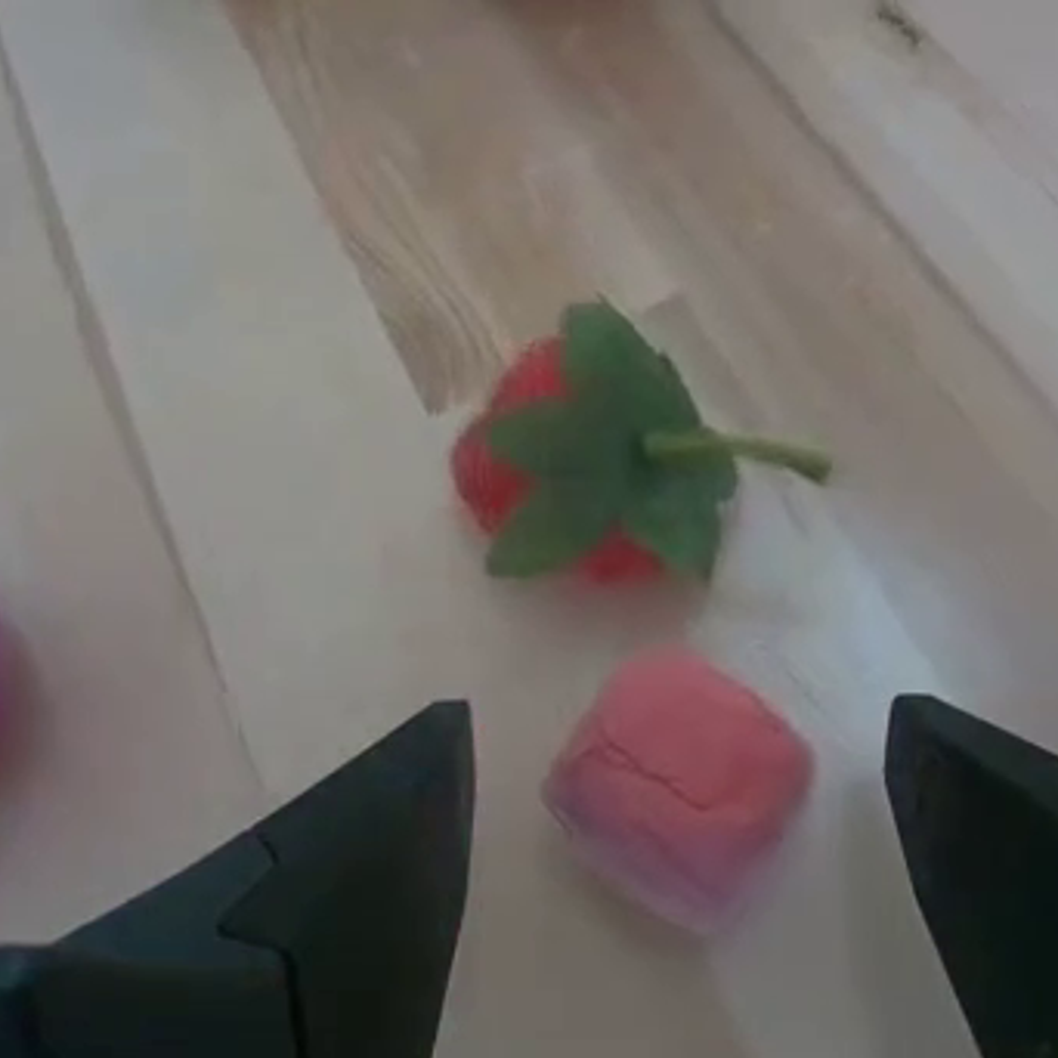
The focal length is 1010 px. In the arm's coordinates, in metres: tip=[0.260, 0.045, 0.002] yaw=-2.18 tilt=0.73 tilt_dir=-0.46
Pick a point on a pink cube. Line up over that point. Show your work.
Pink cube: pixel (679, 784)
Where the gripper would land: (687, 735)
Error right in the picture ≈ -0.001 m
Error up in the picture ≈ -0.006 m
Picture right, in the arm's axes = (cos(yaw), sin(yaw)) = (cos(-2.18), sin(-2.18)) = (-0.572, -0.820)
Picture up, in the arm's axes = (-sin(yaw), cos(yaw)) = (0.820, -0.572)
Move = error right × picture right + error up × picture up = -0.001 × (-0.572, -0.820) + (-0.006) × (0.820, -0.572) = (-0.004, 0.004) m
Target = tip + move = (0.260, 0.045) + (-0.004, 0.004) = (0.256, 0.049) m
Length of the move = √((-0.004)² + 0.004²) = 0.006 m
Lined up before moving (within 0.02 m)? 0.006 < 0.02, so yes
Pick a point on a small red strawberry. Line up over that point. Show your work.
Small red strawberry: pixel (595, 474)
Where the gripper would land: (687, 735)
Error right in the picture ≈ -0.010 m
Error up in the picture ≈ 0.031 m
Picture right, in the arm's axes = (cos(yaw), sin(yaw)) = (cos(-2.18), sin(-2.18)) = (-0.572, -0.820)
Picture up, in the arm's axes = (-sin(yaw), cos(yaw)) = (0.820, -0.572)
Move = error right × picture right + error up × picture up = -0.010 × (-0.572, -0.820) + 0.031 × (0.820, -0.572) = (0.031, -0.010) m
Target = tip + move = (0.260, 0.045) + (0.031, -0.010) = (0.291, 0.035) m
Length of the move = √(0.031² + (-0.010)²) = 0.033 m
Lined up before moving (within 0.02 m)? 0.033 ≥ 0.02, so no
